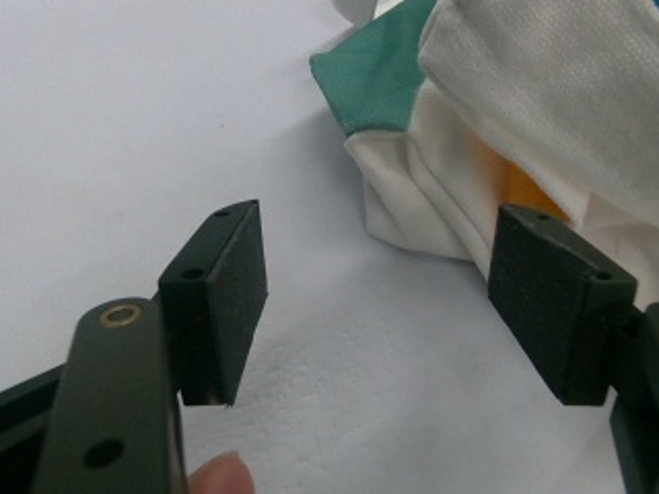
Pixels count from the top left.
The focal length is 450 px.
Q: which is nearer, the spot at (507, 256) or the spot at (268, 138)
Answer in JSON.
A: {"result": "spot at (507, 256)"}
Q: which is nearer, the spot at (206, 328) or the spot at (196, 433)
Answer in JSON.
A: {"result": "spot at (206, 328)"}
Q: which is nearer, the spot at (394, 266) or the spot at (583, 340)
Answer in JSON.
A: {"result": "spot at (583, 340)"}
Q: How far from the camera would you say the spot at (509, 208) is in inches? Answer in JSON.
A: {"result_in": 4.0}
Q: What distance is there between the spot at (268, 138) and the spot at (509, 208) in inches? Answer in JSON.
A: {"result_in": 4.3}
Q: Any idea how far the spot at (206, 328) is from the spot at (507, 256) in inches? Answer in JSON.
A: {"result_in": 2.6}
